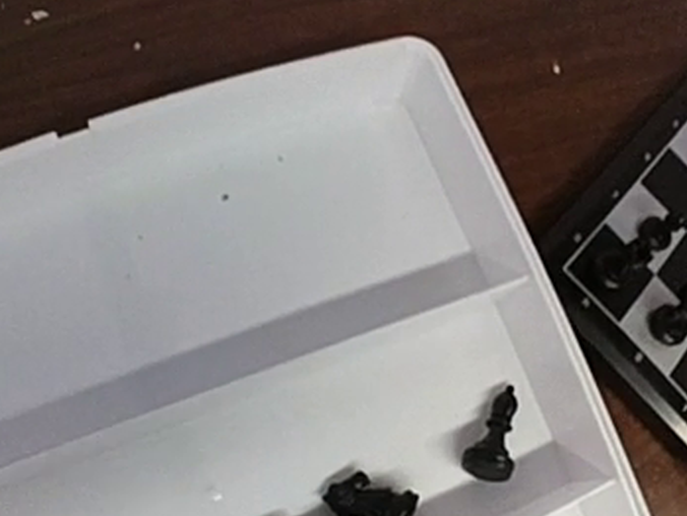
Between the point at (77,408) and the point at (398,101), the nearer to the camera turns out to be the point at (77,408).
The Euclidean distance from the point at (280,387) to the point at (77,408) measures 7.5 cm.
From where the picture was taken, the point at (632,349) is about 24.9 cm away.
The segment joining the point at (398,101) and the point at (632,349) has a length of 14.4 cm.
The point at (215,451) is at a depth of 22.5 cm.
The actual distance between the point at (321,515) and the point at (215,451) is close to 4.4 cm.
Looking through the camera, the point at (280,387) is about 23.7 cm away.
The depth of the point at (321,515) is 22.2 cm.
